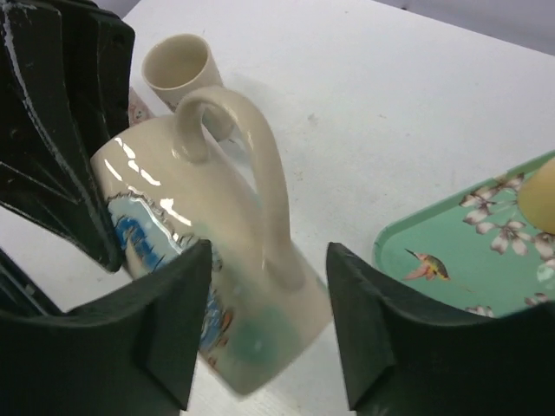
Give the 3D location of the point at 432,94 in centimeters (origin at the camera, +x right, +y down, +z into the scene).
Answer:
(23.1, -16.7, 50.0)

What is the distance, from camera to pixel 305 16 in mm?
605

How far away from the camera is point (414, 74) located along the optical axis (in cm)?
51.8

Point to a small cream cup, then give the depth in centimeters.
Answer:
(178, 65), 47.6 centimeters

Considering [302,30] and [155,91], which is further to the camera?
[302,30]

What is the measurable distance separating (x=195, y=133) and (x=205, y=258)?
6.8 cm

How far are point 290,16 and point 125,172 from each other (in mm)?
561

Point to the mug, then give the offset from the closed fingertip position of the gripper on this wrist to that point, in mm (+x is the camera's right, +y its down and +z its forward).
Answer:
[218, 261], offset (-23, 6, 6)

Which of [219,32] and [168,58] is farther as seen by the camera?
[219,32]

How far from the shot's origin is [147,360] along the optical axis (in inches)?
2.98

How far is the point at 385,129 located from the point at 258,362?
0.420 meters

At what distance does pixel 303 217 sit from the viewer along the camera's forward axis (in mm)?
465

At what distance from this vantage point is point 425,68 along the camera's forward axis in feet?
1.704

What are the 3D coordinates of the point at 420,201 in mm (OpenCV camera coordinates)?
(188, -7, 444)

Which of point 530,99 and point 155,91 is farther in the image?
point 530,99

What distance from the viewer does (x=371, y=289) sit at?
9.2 cm

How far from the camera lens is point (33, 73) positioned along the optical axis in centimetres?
14.2

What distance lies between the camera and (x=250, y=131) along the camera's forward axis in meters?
0.146

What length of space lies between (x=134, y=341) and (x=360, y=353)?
0.060 m
